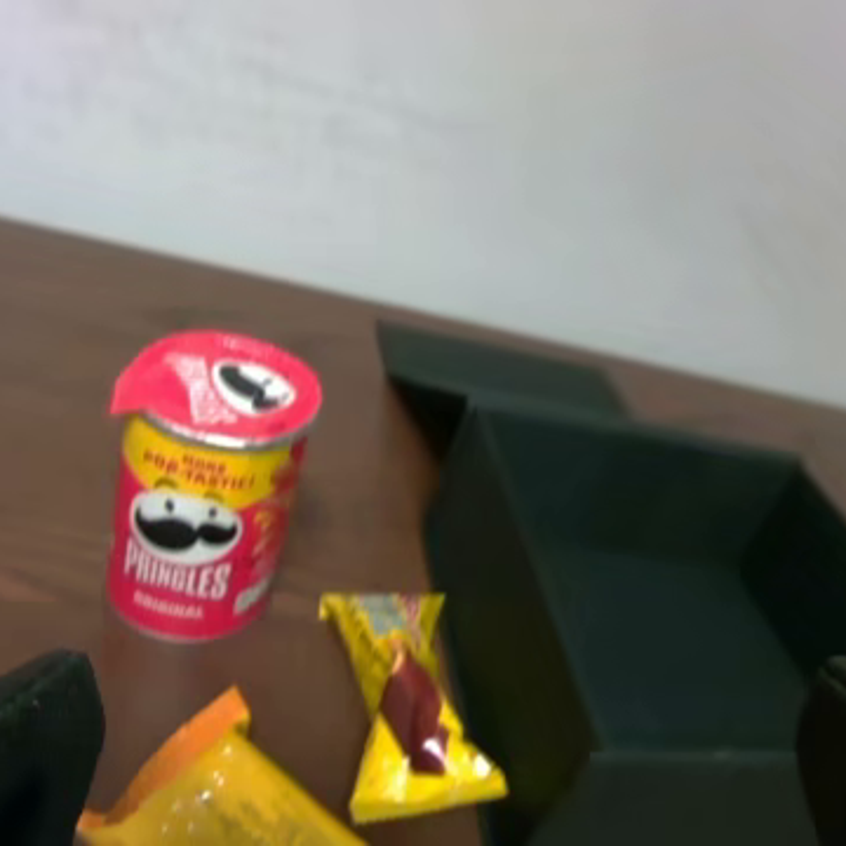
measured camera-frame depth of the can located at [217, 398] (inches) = 10.4
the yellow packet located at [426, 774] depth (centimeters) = 25.6
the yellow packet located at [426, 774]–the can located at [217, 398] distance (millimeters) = 146
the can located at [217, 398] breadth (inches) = 2.4
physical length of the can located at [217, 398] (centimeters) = 12.0
